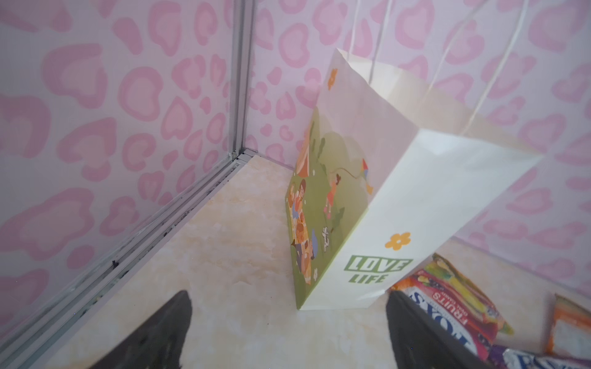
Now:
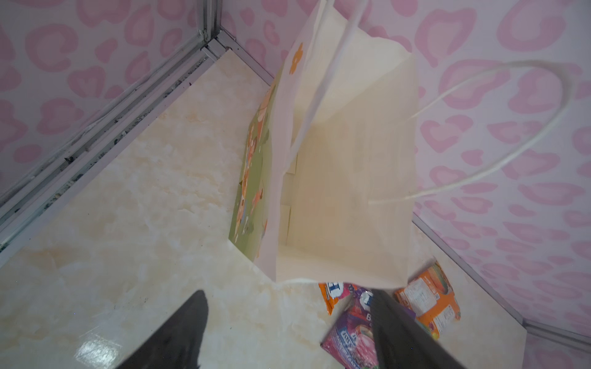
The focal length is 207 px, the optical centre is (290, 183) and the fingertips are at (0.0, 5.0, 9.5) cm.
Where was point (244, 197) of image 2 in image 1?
[308, 248]
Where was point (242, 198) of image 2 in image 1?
[304, 252]
